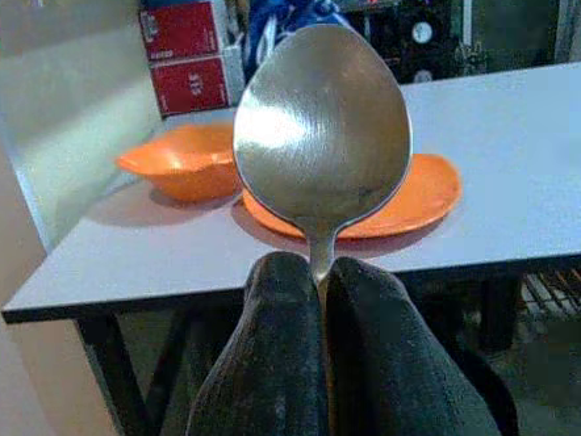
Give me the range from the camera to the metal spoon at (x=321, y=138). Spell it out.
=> five inches
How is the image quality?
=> Grainy and a bit soft
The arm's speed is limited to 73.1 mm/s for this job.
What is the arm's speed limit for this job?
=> 73.1 mm/s
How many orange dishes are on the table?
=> Two
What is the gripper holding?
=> The gripper is holding a metal spoon upright by its handle.
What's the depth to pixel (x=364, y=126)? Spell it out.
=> five inches
